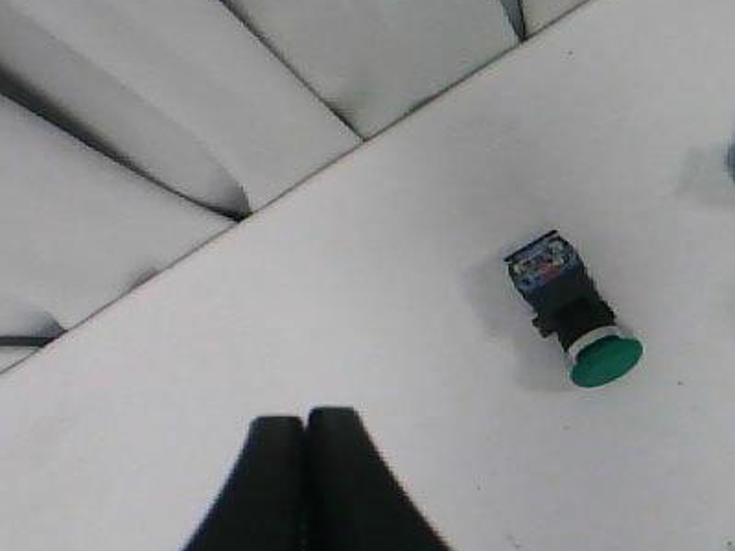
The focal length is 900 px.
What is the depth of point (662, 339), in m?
0.470
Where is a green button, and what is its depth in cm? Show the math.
Position in the image: (608, 358)
Endpoints: (571, 377), (640, 342)
Span in the image = sqrt((640 - 571)**2 + (377 - 342)**2) = 77 px
Physical span ~ 3.8 cm
Distance from the camera = focal length * physical span / span in the image = 900 * 3.8 / 77 = 44.4 cm
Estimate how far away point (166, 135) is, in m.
0.493
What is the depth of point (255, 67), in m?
0.449
